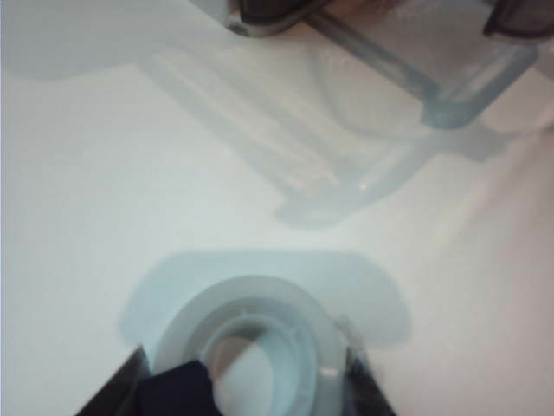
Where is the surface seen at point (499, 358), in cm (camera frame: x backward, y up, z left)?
(-11.4, -4.3, -6.2)

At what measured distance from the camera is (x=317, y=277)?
12.4 centimetres

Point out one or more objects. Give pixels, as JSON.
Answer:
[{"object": "transparent tape", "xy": [260, 333]}]

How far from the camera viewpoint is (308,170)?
145 mm

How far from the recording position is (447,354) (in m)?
0.11

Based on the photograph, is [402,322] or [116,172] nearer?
[402,322]

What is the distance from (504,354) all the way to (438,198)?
5.4 centimetres

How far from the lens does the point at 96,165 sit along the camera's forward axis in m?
0.14

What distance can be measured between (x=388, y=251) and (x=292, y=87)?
80 mm

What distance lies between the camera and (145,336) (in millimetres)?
113

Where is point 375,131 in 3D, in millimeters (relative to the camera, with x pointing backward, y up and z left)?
(-155, 31, -36)

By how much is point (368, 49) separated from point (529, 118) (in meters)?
0.07

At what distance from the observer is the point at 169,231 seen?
130 millimetres

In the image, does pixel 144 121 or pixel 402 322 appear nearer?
pixel 402 322

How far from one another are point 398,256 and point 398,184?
2.9 cm

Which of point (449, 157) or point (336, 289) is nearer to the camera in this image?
point (336, 289)

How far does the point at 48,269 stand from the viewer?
12.2cm

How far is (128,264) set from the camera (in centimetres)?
12.4
